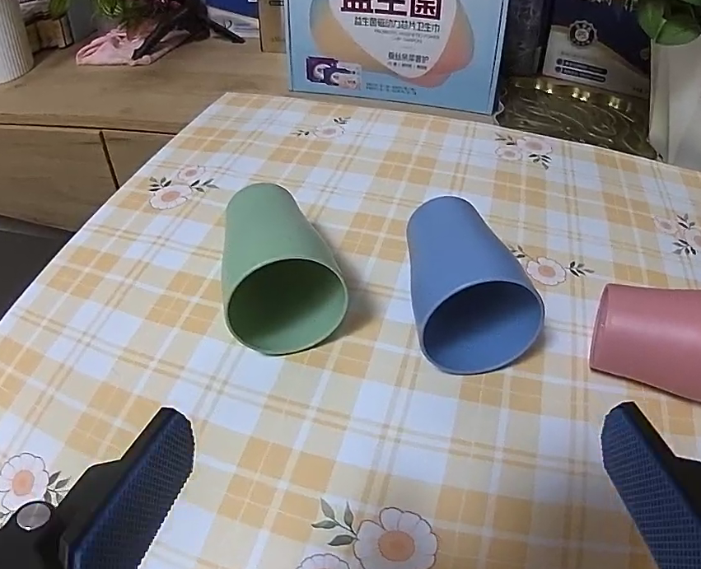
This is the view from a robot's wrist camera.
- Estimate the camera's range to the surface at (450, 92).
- About 58.6 cm from the camera.
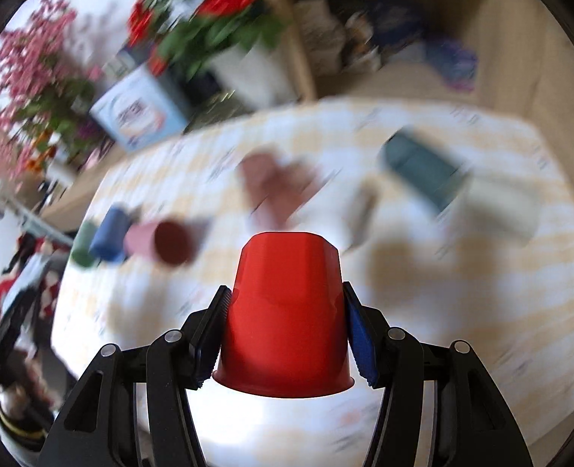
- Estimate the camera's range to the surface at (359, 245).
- About 24.6 cm from the camera.
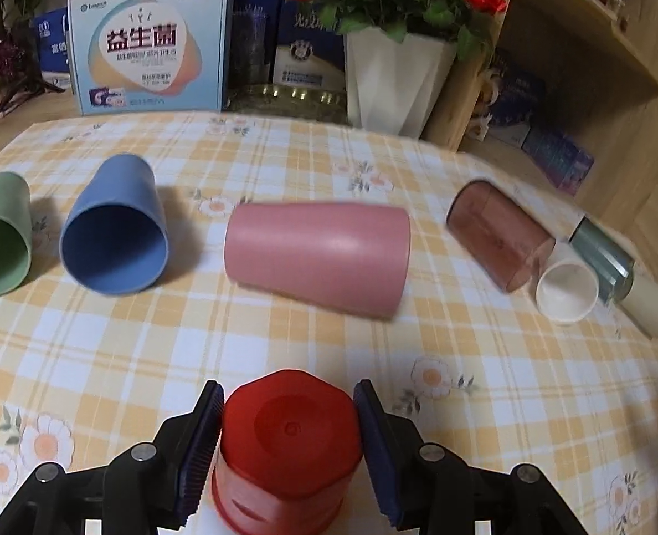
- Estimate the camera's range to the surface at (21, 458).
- About 10.5 cm from the camera.
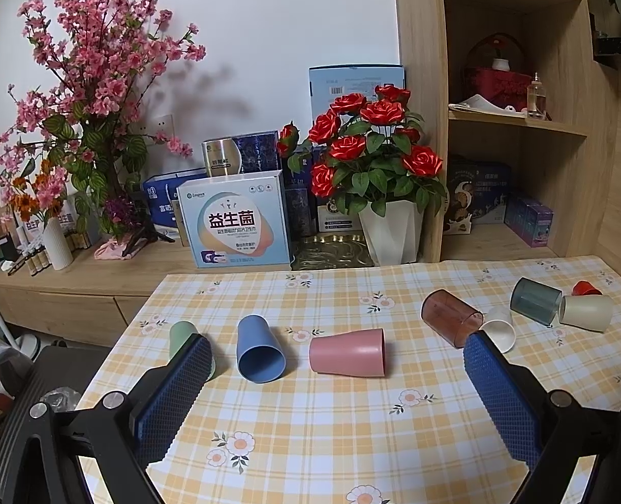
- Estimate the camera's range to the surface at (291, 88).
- About 86.5 cm from the camera.
